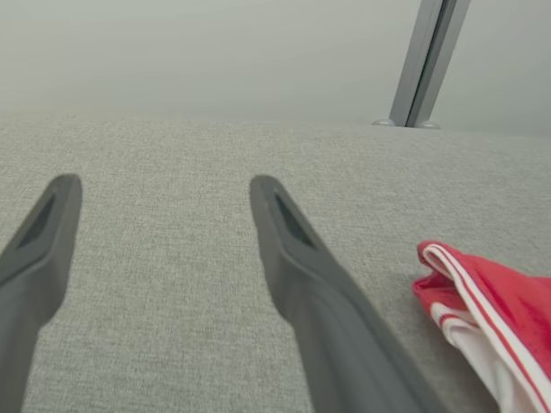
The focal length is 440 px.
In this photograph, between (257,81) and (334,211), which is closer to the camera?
(334,211)

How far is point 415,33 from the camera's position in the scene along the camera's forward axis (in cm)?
68.1

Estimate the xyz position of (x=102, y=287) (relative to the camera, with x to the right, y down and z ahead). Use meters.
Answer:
(-0.092, 0.044, 0.228)

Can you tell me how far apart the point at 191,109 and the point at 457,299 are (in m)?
0.590

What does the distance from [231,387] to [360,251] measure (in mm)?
116

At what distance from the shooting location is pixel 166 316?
220 mm

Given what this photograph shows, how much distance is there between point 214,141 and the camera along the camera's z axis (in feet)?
1.254

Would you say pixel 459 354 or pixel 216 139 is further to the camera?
pixel 216 139

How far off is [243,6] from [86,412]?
595 millimetres

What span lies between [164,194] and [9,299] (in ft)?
0.788

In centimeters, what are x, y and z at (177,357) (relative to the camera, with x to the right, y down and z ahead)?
(-4.5, 6.9, 20.4)

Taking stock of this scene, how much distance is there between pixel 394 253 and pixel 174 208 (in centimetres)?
13.6

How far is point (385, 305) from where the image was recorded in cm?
24.6

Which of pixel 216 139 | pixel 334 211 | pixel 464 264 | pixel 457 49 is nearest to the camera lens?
pixel 464 264

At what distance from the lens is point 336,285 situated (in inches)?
3.13

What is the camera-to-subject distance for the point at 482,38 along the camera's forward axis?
0.692 meters

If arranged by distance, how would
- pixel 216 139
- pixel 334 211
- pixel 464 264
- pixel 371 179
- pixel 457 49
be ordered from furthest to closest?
pixel 457 49 > pixel 216 139 > pixel 371 179 > pixel 334 211 > pixel 464 264

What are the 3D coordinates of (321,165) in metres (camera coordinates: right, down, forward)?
(0.035, -0.033, 0.360)

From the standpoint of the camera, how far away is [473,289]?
21.1 centimetres

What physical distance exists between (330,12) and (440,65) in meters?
0.192

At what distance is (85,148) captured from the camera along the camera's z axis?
0.349 meters

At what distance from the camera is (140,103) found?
0.716m

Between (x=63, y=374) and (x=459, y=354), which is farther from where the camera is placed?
(x=459, y=354)
